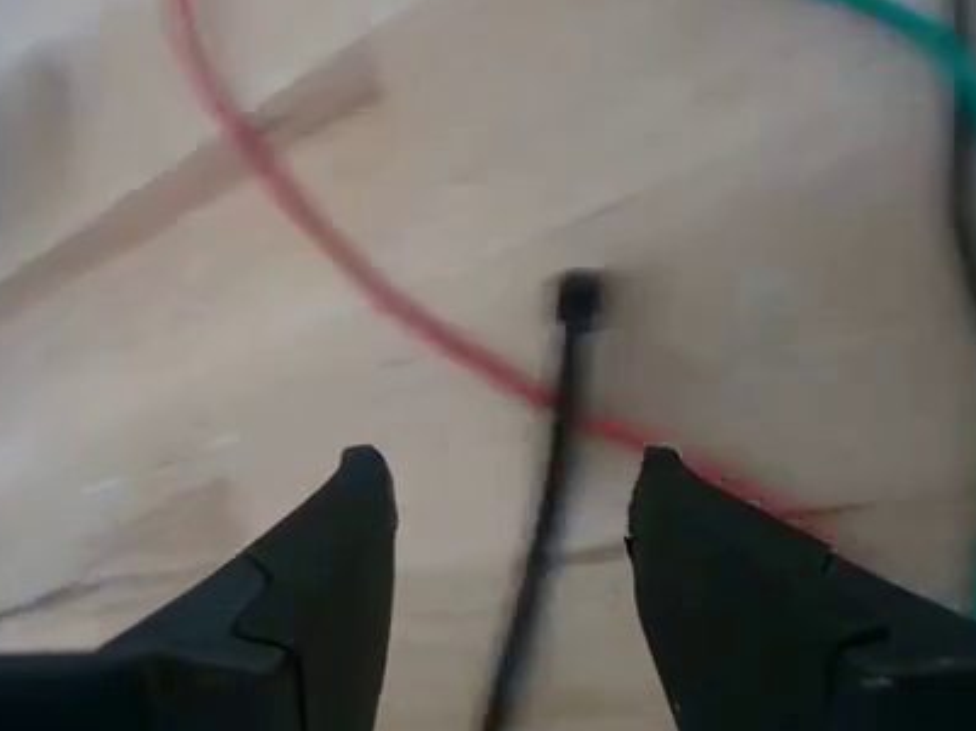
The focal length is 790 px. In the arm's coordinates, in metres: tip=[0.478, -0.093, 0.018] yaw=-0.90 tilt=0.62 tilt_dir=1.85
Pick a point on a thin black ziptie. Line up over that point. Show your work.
Thin black ziptie: at (559, 443)
Spot straight below the gripper: (573, 459)
Offset right in the picture: about -0.002 m
Offset up in the picture: about 0.003 m
Picture right, in the arm's axes = (cos(yaw), sin(yaw)) = (cos(-0.90), sin(-0.90)) = (0.622, -0.783)
Picture up, in the arm's axes = (-sin(yaw), cos(yaw)) = (0.783, 0.622)
Move = offset right * picture right + offset up * picture up = -0.002 * (0.622, -0.783) + 0.003 * (0.783, 0.622) = (0.001, 0.003) m
Goal = tip + move = (0.478, -0.093) + (0.001, 0.003) = (0.479, -0.090) m
Length of the move = sqrt(0.001^2 + 0.003^2) = 0.003 m
Lined up already (within 0.02 m)? 0.003 < 0.02, so yes
